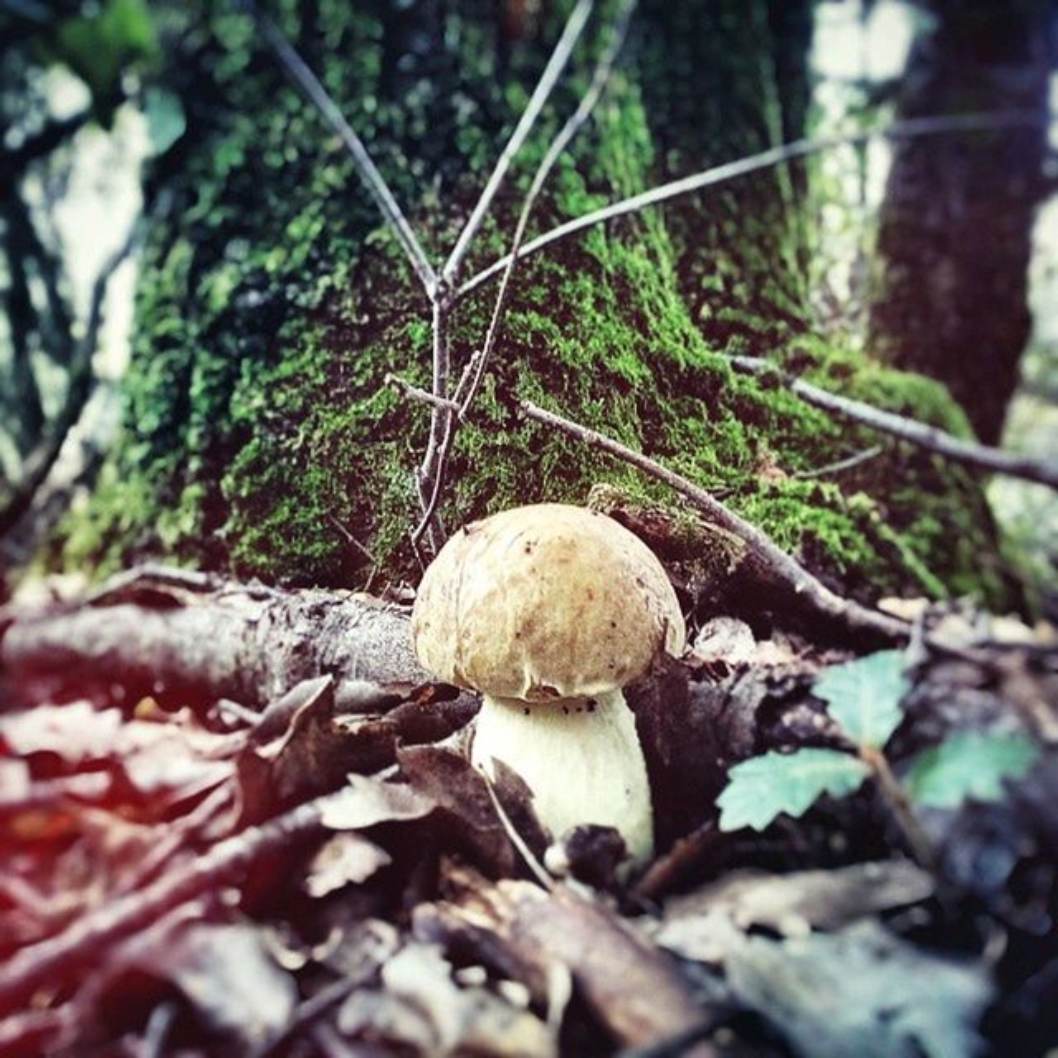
[INFO] closest to lens, the thin twig at (759, 166) or the mushroom at (554, 655): The mushroom
[INFO] farther item, the white mushroom stem at (572, 762) vs the green leaf at (786, 786): The white mushroom stem
[INFO] the mushroom at (554, 655) aperture needed: 66 millimetres
[INFO] the mushroom at (554, 655) overall length: 100 millimetres
